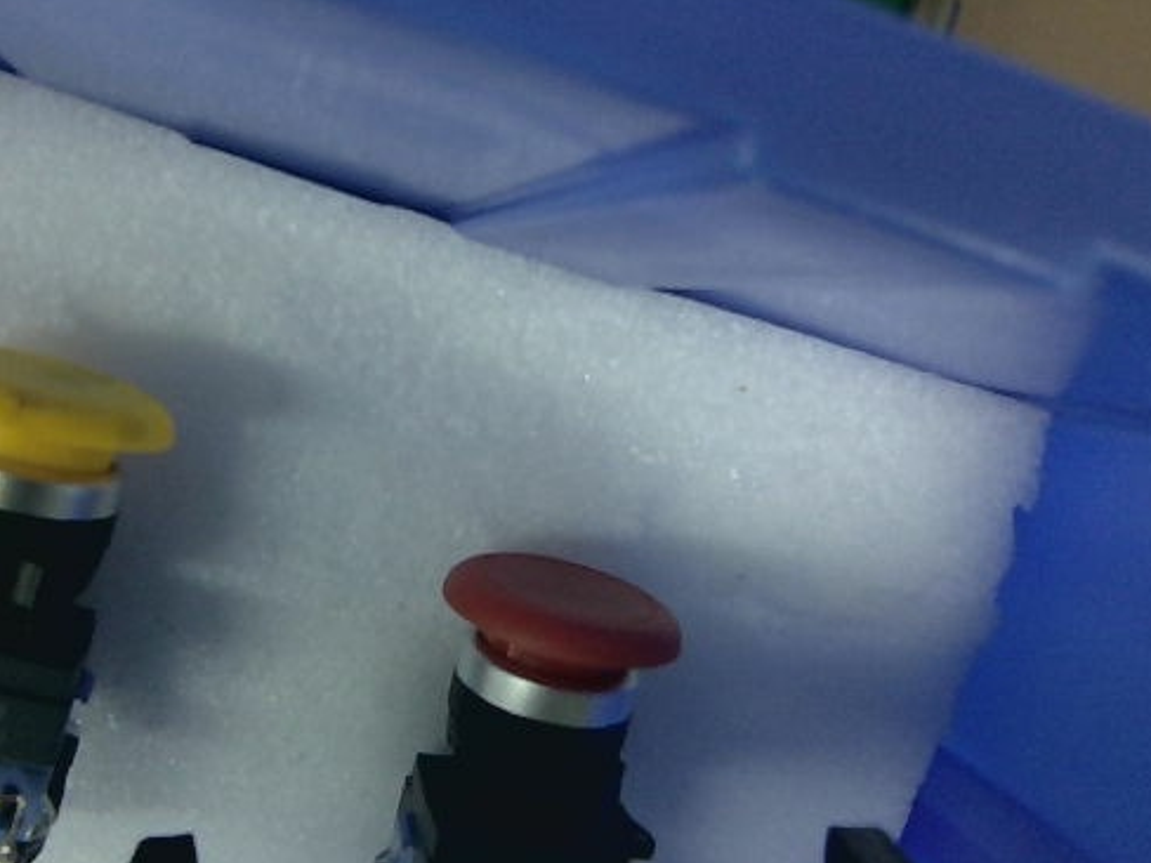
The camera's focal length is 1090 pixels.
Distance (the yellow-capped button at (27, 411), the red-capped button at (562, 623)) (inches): 3.3
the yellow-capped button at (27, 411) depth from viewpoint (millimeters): 148
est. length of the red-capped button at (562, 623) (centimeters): 3.8
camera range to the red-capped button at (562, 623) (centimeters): 16.7
